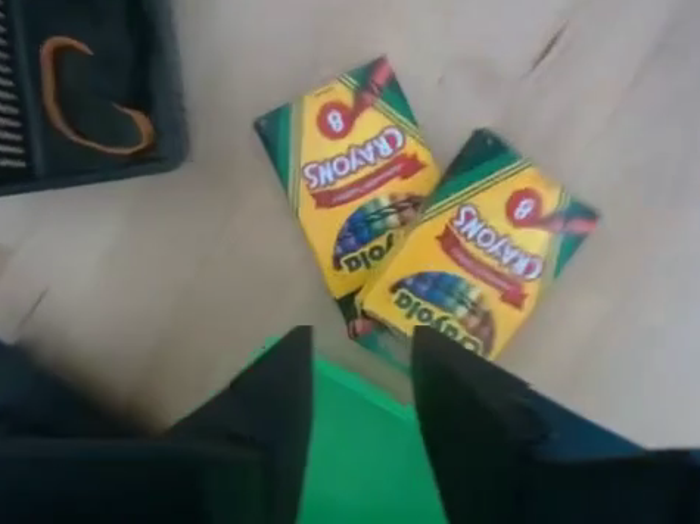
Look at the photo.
> depth of the point at (314, 114)
[A] 81mm
[B] 136mm
[C] 228mm
[C]
> From the viewpoint of this shot, is the point at (296, 215) under 400mm away?
[A] Yes
[B] No
[A]
> Camera-wise, the point at (190, 417) or the point at (106, 317), which is closer?
[A] the point at (106, 317)
[B] the point at (190, 417)
[B]
> The point at (106, 317) from the point at (202, 415), distance?
[A] 140mm
[B] 510mm
[C] 215mm
[D] 332mm
[C]
> What is the distance between the camera and the point at (202, 415)?
[A] 109mm
[B] 37mm
[C] 63mm
[D] 187mm
[C]
> Please determine how far apart the point at (296, 215) and the point at (190, 417) are.
[A] 175mm
[B] 333mm
[A]
